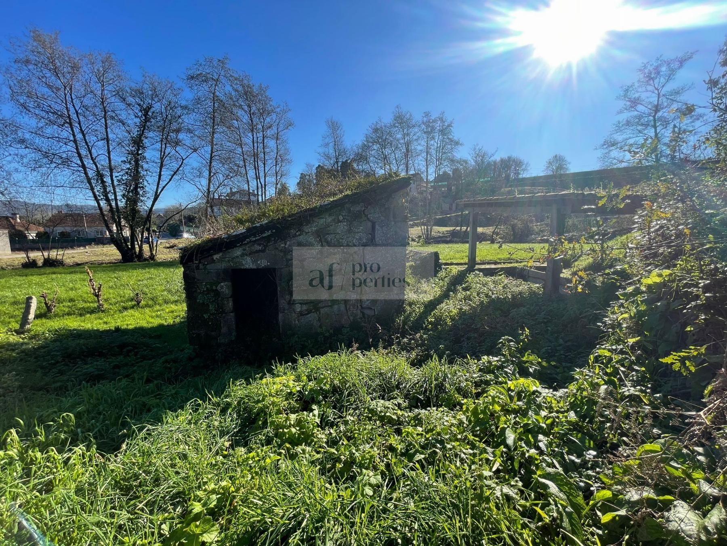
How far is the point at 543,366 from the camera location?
10.9ft

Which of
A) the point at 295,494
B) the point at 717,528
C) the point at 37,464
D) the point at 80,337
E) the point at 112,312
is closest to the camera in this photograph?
the point at 717,528

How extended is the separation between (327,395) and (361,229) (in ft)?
10.4

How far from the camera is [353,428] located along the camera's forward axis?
2391mm

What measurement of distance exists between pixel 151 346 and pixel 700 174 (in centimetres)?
768

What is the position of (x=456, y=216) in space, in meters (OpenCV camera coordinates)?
(9.41, -5.76, 29.97)

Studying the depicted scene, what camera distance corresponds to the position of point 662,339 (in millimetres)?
2621

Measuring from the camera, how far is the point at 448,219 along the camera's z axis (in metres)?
32.4

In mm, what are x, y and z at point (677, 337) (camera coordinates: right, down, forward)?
(2703, 554, 2537)

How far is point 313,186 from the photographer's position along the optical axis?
24.5ft

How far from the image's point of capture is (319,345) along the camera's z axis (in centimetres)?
484

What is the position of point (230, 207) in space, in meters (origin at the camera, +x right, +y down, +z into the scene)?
(-5.88, -2.91, 13.07)

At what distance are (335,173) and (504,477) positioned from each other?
8383 mm

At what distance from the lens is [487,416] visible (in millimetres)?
2264

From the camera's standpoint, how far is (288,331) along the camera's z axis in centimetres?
495

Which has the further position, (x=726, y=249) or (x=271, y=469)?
(x=726, y=249)

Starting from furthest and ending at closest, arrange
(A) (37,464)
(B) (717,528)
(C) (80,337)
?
(C) (80,337) → (A) (37,464) → (B) (717,528)

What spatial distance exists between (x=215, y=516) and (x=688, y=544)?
7.23 feet

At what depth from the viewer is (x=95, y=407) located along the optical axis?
291cm

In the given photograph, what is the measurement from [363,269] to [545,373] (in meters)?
3.20

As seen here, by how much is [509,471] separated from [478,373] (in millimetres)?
1282

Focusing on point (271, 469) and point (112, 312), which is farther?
point (112, 312)

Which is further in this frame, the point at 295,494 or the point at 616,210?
the point at 616,210
